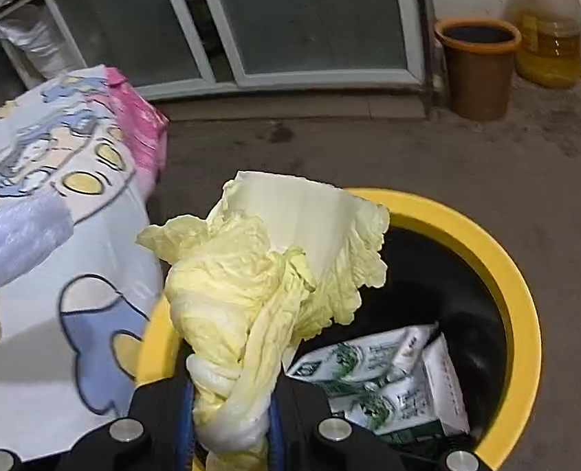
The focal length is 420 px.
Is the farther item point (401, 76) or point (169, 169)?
point (169, 169)

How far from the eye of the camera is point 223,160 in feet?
4.372

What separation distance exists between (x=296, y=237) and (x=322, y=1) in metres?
1.134

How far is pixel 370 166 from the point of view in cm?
115.4

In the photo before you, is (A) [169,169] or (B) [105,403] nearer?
(B) [105,403]

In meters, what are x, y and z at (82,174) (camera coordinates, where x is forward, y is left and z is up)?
(0.428, 0.230, 0.070)

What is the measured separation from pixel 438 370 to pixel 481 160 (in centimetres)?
90.8

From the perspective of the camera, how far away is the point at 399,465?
0.238 feet

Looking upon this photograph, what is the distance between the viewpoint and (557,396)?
0.611 metres

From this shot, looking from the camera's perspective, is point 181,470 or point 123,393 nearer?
point 181,470

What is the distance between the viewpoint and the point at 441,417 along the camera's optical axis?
29.7 centimetres

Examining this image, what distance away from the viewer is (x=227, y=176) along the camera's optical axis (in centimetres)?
126.9

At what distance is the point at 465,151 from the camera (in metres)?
1.108

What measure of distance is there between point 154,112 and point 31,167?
47.2 centimetres

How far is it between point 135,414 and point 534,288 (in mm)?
887

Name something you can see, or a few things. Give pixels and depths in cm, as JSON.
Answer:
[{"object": "yellow-rimmed bin", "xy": [520, 290], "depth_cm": 25.1}]

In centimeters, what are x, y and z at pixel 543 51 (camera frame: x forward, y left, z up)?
(118.7, -91.2, 63.4)

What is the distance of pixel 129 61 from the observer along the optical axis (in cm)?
146.3
